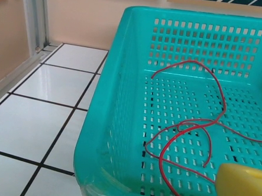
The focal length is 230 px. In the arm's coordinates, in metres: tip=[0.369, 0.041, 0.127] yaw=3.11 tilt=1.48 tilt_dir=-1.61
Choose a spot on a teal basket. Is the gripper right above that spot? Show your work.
Teal basket: pixel (111, 141)
Where the gripper would land: (98, 193)
Offset right in the picture ~ 0.008 m
Offset up in the picture ~ 0.050 m
Picture right, in the arm's axes = (cos(yaw), sin(yaw)) = (cos(3.11), sin(3.11)) = (-1.000, 0.032)
Picture up, in the arm's axes = (-sin(yaw), cos(yaw)) = (-0.032, -1.000)
Move = offset right * picture right + offset up * picture up = 0.008 * (-1.000, 0.032) + 0.050 * (-0.032, -1.000) = (-0.010, -0.050) m
Goal = tip + move = (0.369, 0.041) + (-0.010, -0.050) = (0.359, -0.009) m
Length of the move = sqrt((-0.010)**2 + (-0.050)**2) = 0.051 m
Lined up (within 0.02 m)? 0.051 >= 0.02, so no
